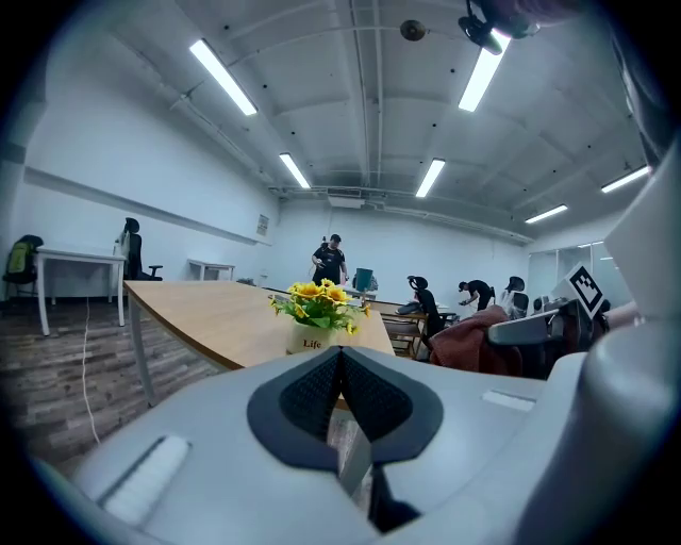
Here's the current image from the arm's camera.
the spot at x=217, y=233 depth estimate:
300 cm.
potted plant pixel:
x=316, y=316
